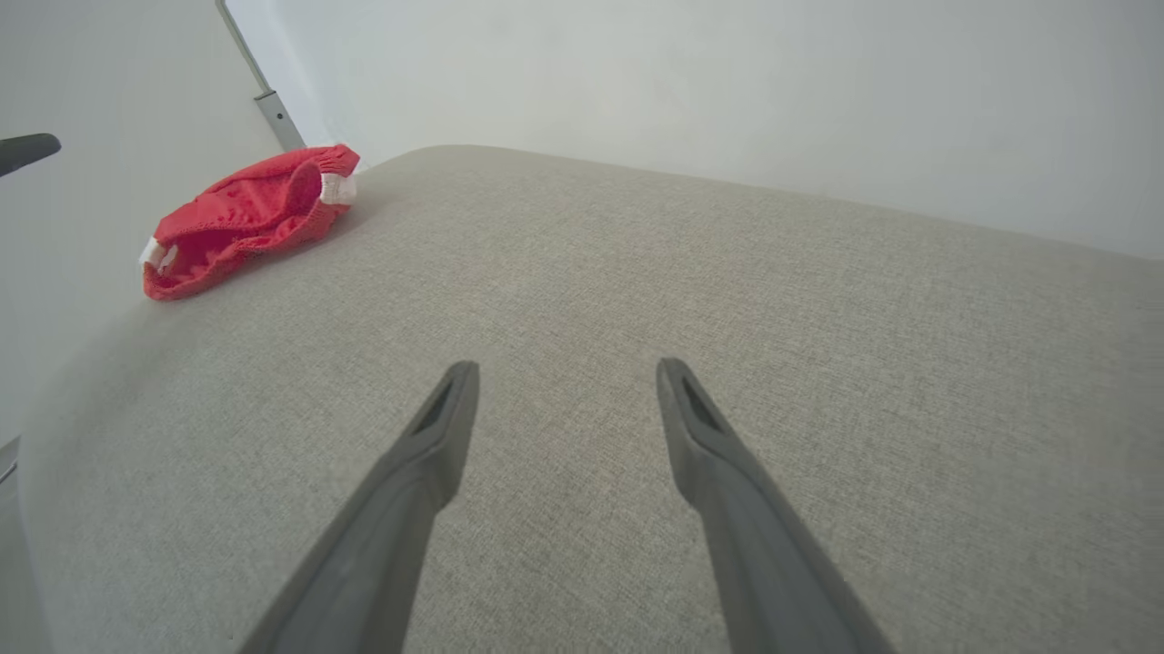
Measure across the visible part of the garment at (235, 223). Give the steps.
True size ≈ 19.1 cm
Endpoints: (142, 265), (353, 172)
Size in pixels = √((353 − 142)² + (265 − 172)²) = 231 px
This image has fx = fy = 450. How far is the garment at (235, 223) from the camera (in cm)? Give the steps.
Distance from the camera = focal length × true size / size in pixels = 450 × 19.1 / 231 = 37.2 cm
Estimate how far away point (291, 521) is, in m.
0.19
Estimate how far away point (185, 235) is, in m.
0.36
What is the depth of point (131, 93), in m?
0.72
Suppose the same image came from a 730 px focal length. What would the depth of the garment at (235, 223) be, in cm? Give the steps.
Distance from the camera = focal length × true size / size in pixels = 730 × 19.1 / 231 = 60.4 cm
